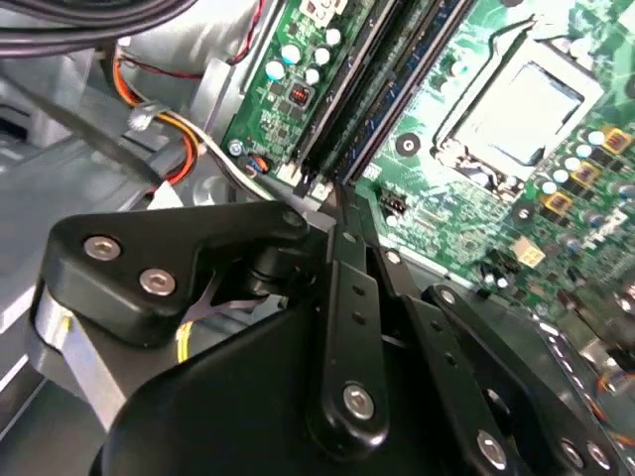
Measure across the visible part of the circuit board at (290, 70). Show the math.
Physical size ≈ 3.1 cm
Edges: (264, 57), (327, 88)
Size in the image = √((327 - 264)² + (88 - 57)²) = 70 px
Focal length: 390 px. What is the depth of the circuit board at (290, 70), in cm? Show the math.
Distance = focal length · physical size / size in the image = 390 · 3.1 / 70 = 17.3 cm
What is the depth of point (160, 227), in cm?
8.8
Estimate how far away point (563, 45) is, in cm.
16.7
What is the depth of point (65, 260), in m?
0.069
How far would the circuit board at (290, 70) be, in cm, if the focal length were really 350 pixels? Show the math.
Distance = focal length · physical size / size in the image = 350 · 3.1 / 70 = 15.5 cm
